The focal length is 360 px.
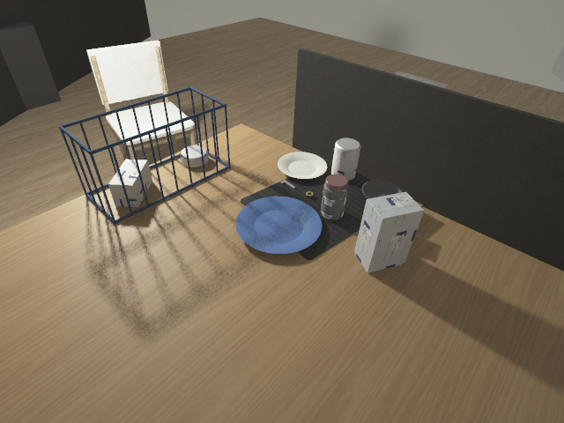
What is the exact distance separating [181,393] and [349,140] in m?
0.78

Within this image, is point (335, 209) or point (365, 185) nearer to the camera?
point (335, 209)

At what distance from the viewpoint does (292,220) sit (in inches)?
37.22

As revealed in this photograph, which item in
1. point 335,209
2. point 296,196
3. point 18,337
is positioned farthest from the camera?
point 296,196

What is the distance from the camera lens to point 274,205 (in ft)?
3.22

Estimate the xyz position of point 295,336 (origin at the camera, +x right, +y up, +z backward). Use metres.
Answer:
(0.026, -0.239, -0.698)

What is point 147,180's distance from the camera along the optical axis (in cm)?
102.9

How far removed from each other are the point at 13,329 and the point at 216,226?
0.46m

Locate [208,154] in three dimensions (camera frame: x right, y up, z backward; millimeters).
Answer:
(-239, 185, -1181)

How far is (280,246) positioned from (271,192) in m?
0.23

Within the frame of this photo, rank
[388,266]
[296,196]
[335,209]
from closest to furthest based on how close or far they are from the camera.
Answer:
[388,266] < [335,209] < [296,196]

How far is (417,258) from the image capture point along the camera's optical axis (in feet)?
2.84

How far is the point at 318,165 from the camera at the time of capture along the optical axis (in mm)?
1145

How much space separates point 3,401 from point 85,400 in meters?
0.13

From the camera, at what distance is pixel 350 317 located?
734 mm

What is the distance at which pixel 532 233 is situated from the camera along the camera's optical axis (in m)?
1.19

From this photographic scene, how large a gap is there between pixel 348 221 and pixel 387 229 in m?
0.21

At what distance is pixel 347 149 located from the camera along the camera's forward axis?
3.374 feet

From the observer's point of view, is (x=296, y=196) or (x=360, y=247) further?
(x=296, y=196)

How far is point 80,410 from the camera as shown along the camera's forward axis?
584 millimetres

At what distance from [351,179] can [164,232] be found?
0.56m

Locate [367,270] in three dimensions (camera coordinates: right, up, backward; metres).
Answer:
(0.193, -0.135, -0.825)
